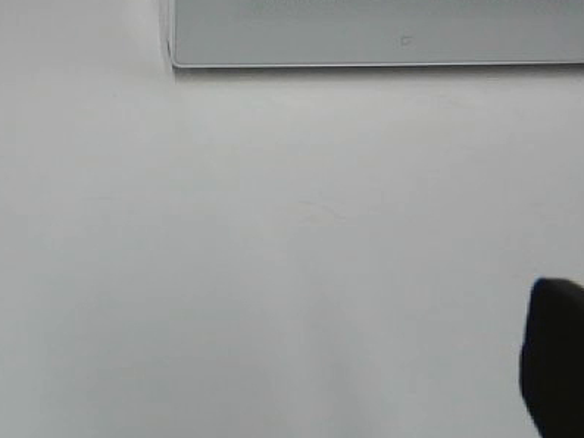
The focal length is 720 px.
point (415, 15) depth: 49.0 centimeters.
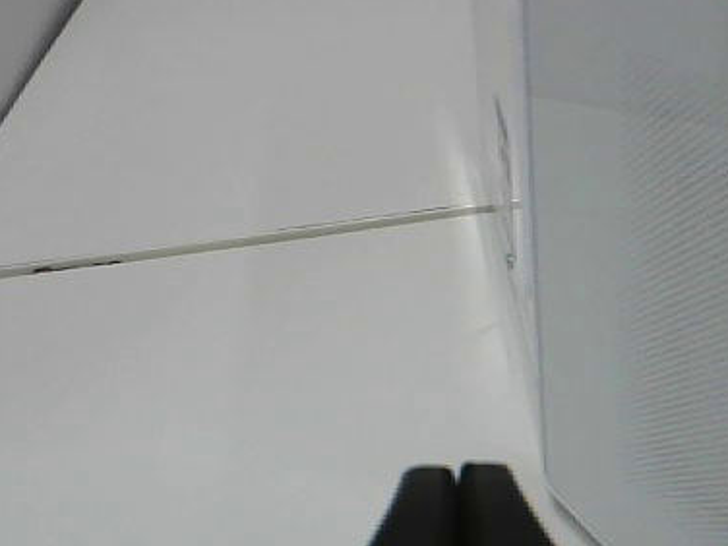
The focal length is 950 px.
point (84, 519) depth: 40.0 centimeters.
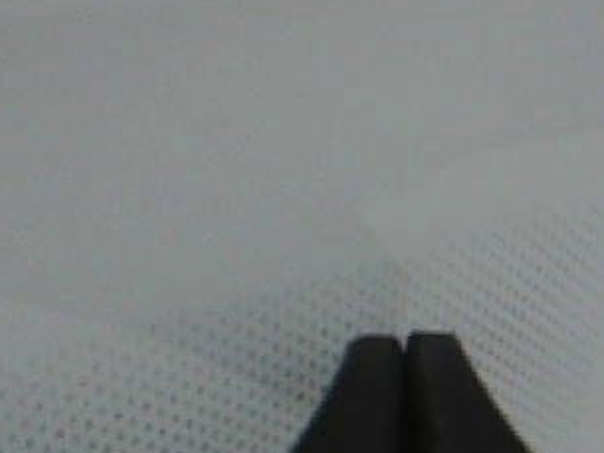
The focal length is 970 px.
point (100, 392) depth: 11.4 centimeters.
